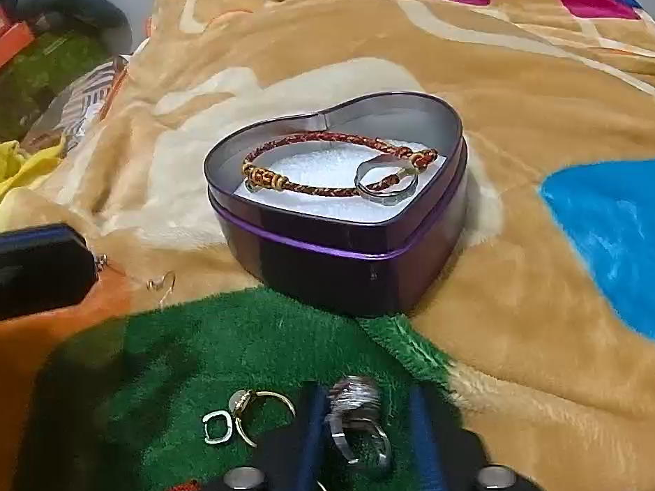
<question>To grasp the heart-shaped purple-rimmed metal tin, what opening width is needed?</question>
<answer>Maybe 9 cm.</answer>
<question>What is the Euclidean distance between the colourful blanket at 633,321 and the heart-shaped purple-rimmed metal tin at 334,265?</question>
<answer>roughly 9 cm</answer>
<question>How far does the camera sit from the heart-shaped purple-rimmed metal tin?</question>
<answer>Around 12 cm.</answer>
